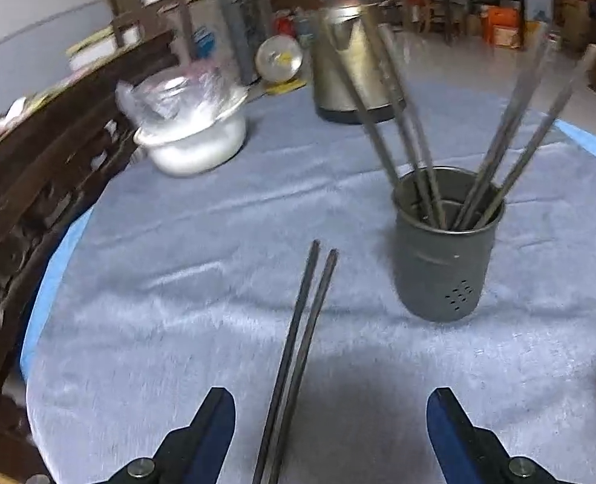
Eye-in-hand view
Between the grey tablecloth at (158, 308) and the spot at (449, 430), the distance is 13 in.
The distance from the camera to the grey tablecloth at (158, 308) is 14 in.
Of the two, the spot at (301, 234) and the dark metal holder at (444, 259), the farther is the spot at (301, 234).
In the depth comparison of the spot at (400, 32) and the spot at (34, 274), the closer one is the spot at (34, 274).
